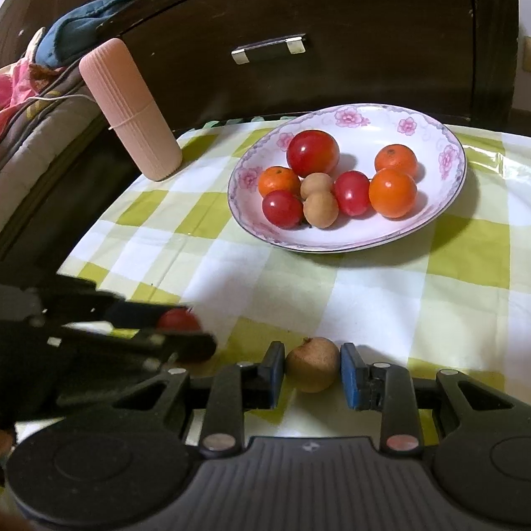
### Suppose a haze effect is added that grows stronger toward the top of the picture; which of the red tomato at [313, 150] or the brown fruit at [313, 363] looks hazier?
the red tomato

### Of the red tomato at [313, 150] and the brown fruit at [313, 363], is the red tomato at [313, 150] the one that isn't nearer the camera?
yes

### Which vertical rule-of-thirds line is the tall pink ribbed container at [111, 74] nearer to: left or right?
left

